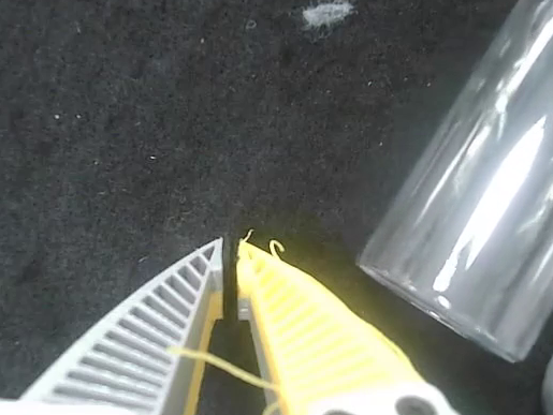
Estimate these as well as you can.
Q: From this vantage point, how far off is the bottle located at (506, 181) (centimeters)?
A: Roughly 11.5cm.
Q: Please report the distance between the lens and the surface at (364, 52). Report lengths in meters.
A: Roughly 0.135m.
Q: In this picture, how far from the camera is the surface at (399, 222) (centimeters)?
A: Roughly 13.3cm.
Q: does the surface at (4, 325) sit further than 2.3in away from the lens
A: Yes.
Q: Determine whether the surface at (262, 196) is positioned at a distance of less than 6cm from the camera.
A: No.
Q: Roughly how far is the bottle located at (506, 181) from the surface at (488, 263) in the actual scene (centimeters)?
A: Roughly 2.0cm.
